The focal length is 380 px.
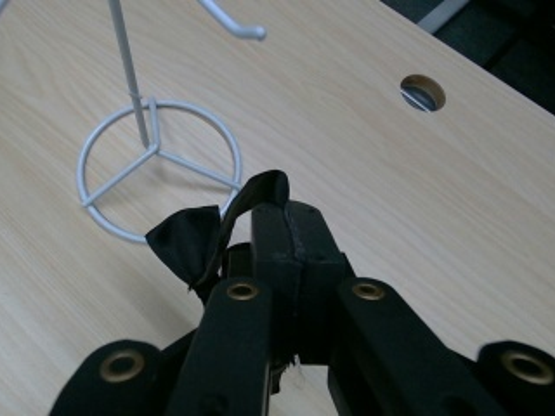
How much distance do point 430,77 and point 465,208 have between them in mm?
154

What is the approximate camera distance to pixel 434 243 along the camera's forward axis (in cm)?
33.4

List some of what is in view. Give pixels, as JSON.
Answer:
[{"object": "bow", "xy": [184, 243]}, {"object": "strap", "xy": [255, 195]}]

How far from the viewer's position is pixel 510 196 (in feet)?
1.214

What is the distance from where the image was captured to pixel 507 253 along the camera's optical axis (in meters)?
0.344

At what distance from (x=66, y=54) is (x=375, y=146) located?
0.306m

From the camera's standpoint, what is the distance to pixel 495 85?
42.9 centimetres

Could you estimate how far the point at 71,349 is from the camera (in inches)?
9.71

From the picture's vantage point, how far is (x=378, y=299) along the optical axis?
7.3 cm

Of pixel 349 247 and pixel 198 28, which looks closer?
pixel 349 247

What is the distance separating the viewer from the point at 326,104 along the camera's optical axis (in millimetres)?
374

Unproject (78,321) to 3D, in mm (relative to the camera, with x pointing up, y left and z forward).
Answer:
(-80, 140, 255)

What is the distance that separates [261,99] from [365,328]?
0.324 meters

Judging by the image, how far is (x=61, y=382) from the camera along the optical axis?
9.36 inches

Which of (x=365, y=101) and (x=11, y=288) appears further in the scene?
(x=365, y=101)

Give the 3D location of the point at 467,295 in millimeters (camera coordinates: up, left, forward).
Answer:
(-72, -155, 321)

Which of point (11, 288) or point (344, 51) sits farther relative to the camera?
point (344, 51)

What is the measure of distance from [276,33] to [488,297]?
323 mm
